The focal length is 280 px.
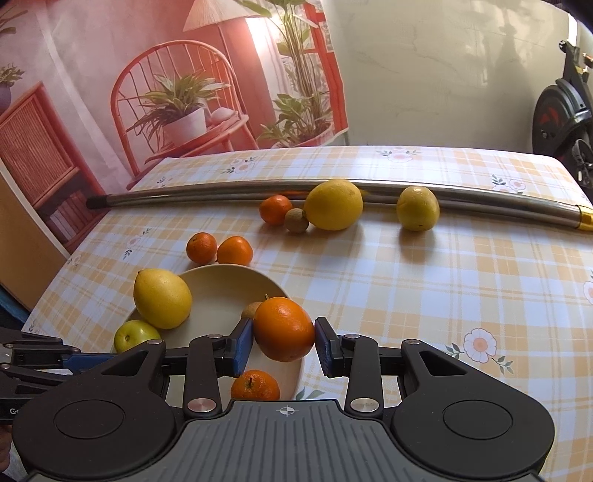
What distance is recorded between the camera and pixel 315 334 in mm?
130

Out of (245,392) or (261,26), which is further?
(261,26)

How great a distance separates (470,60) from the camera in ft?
2.603

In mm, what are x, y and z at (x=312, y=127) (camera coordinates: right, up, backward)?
(115, 542, -1048)

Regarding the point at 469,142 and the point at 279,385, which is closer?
the point at 279,385

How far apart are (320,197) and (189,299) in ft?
0.542

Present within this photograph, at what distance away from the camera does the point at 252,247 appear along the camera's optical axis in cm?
32.5

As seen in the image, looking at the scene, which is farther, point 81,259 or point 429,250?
point 81,259

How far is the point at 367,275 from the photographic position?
25.5 centimetres

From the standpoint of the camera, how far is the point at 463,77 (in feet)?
2.855

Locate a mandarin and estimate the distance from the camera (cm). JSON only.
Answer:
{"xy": [283, 330], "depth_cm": 12.7}

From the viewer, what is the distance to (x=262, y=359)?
0.721 feet

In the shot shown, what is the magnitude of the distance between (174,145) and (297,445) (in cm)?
88.1

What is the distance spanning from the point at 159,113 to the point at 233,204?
20.98 inches

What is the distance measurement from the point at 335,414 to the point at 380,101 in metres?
1.421

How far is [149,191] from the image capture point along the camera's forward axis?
1.556 feet

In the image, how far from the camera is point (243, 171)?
471 millimetres

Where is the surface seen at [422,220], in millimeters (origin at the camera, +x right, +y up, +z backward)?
(136, 39, -248)
